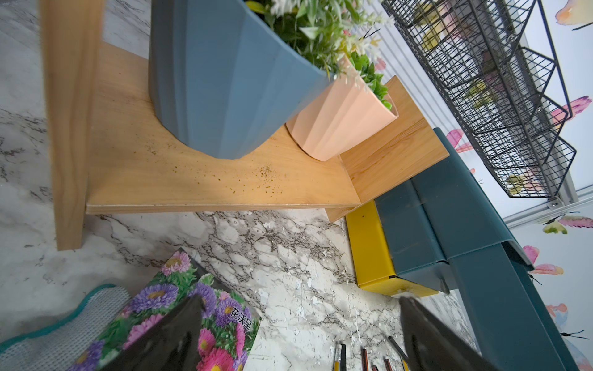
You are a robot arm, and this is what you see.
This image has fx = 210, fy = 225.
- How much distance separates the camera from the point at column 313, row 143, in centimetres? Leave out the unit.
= 29.6
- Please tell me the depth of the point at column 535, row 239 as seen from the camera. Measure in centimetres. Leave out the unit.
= 65.6
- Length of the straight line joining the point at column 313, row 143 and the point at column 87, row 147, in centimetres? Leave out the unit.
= 23.8
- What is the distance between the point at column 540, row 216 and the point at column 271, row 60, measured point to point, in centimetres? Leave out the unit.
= 96.4
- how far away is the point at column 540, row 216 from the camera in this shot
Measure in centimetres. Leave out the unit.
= 66.0
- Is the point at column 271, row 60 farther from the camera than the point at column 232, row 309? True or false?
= false
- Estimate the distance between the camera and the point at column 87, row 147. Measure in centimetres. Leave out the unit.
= 9.1
